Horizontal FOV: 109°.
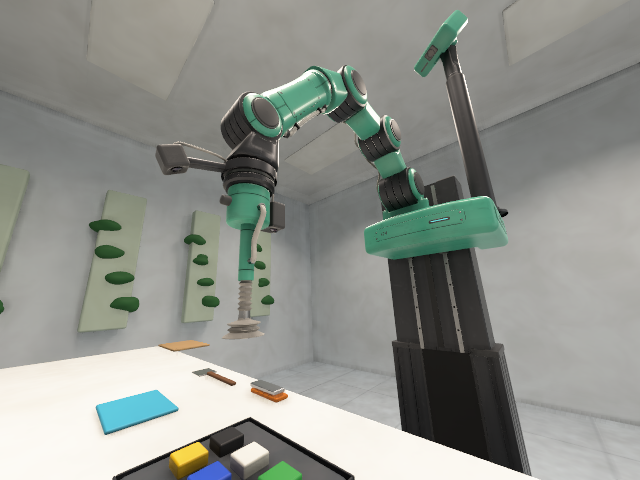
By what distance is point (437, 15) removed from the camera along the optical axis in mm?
1659

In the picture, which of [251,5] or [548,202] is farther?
[548,202]

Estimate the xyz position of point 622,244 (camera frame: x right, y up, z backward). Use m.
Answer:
(2.599, -0.039, -1.971)

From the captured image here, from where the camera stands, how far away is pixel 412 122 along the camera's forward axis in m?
2.671

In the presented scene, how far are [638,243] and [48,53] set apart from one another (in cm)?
501.6

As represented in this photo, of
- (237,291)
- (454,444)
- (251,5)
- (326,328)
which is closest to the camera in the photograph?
(454,444)

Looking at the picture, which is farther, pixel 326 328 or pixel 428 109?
pixel 326 328

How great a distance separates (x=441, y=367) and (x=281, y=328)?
3.437m

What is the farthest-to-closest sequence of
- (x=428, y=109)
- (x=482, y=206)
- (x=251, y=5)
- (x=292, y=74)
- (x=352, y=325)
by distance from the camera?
(x=352, y=325)
(x=428, y=109)
(x=292, y=74)
(x=251, y=5)
(x=482, y=206)

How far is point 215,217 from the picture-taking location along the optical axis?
3.159 m

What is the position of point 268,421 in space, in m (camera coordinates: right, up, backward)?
(-0.098, -0.346, -0.438)

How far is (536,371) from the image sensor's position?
7.216ft

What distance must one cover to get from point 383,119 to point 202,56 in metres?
2.072

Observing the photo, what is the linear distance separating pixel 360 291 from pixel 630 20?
11.735 feet

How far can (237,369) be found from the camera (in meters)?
3.100

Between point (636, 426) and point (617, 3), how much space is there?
10.295ft

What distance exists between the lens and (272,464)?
0.949 feet

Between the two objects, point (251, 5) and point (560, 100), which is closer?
point (251, 5)

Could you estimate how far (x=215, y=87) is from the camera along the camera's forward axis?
2.139 metres

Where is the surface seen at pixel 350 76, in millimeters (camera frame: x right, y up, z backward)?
(65, 346, -486)

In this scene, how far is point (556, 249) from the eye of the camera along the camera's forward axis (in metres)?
2.238

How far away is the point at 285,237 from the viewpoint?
419.7cm

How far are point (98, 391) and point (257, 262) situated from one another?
285.4 cm
